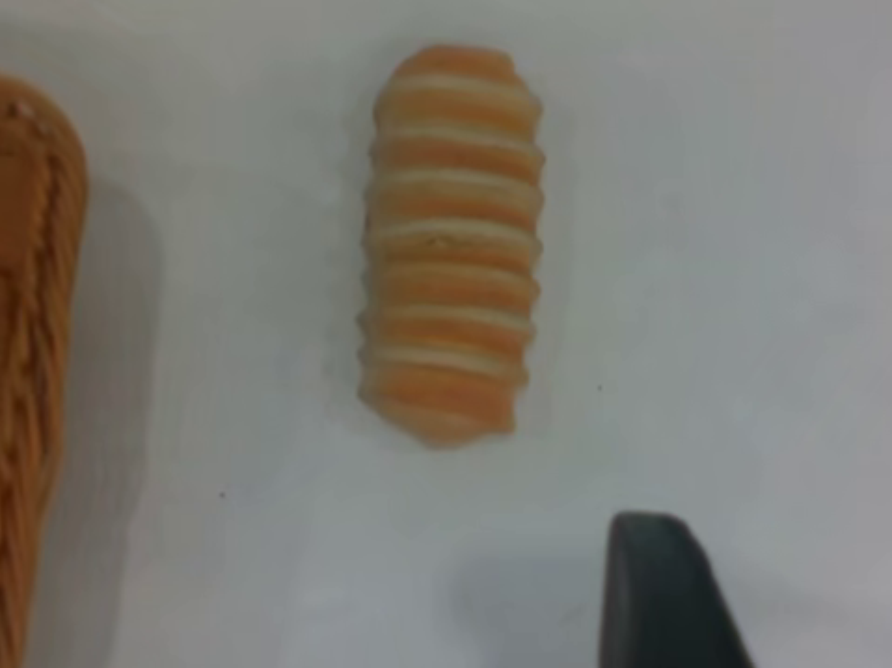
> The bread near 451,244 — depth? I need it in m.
0.392 m from the camera.
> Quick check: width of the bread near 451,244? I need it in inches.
I'd say 2.5 in.
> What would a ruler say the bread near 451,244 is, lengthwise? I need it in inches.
Somewhere around 5.8 in.
